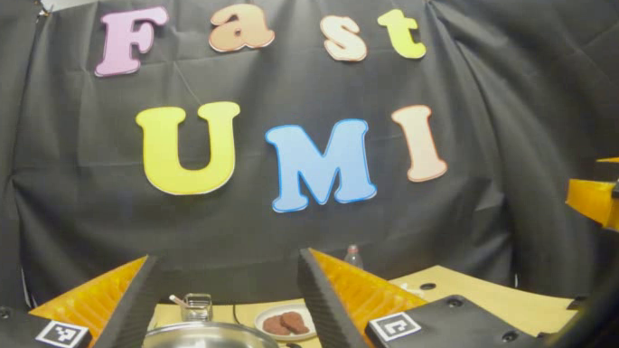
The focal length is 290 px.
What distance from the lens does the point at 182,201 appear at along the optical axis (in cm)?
86.8

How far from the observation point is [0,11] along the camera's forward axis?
44.7 centimetres

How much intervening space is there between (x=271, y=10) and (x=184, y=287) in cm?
130.7

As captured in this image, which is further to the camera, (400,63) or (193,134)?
(400,63)

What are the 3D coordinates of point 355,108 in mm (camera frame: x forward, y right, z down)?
(1075, 185, -271)

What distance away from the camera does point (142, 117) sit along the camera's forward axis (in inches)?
33.22

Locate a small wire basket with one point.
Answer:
[197,306]

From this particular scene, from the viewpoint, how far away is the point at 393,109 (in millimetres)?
1108

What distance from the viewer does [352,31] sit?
45.10 inches

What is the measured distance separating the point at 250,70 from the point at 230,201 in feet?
1.799

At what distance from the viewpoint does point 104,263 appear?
2.512ft

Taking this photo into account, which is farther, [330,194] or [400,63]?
[400,63]

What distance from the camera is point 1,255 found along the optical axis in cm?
50.7

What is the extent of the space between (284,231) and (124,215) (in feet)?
1.764

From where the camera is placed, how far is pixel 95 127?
78.9cm

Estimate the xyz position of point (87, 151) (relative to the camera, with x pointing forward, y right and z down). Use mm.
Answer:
(771, -750, -64)

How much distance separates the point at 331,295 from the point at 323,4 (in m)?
1.393
